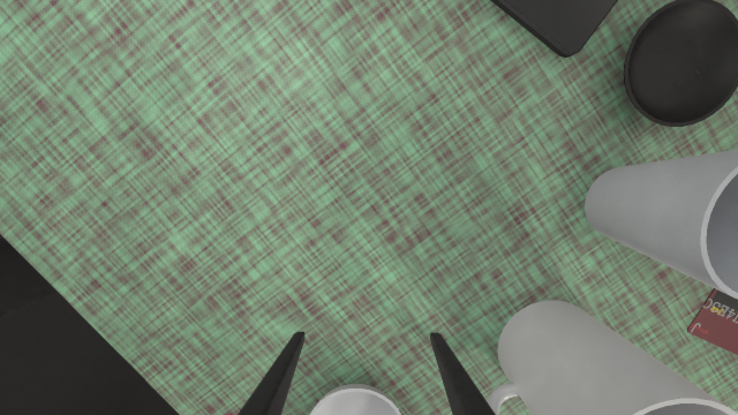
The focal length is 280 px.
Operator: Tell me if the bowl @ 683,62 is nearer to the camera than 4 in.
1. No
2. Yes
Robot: 1
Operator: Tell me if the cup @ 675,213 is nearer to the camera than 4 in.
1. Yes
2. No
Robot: 2
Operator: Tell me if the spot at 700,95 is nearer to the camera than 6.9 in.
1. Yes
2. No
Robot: 2
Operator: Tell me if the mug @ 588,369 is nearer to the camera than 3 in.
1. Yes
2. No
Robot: 2
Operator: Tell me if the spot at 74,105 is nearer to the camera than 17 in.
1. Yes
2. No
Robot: 1
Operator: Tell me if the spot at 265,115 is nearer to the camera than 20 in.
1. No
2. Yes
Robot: 2
